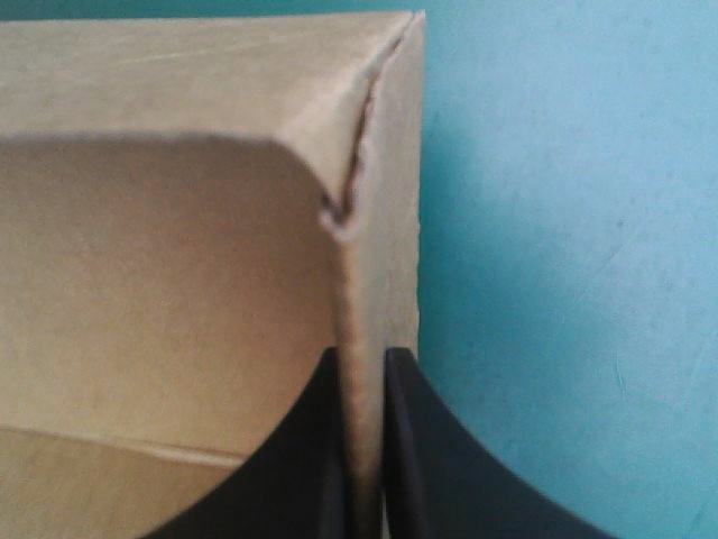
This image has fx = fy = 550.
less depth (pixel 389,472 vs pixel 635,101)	Pixel 389,472.
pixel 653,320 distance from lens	202 mm.
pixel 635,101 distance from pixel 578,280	67 mm.
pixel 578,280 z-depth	207 mm.
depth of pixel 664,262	200 mm.
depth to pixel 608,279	205 mm.
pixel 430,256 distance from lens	219 mm.
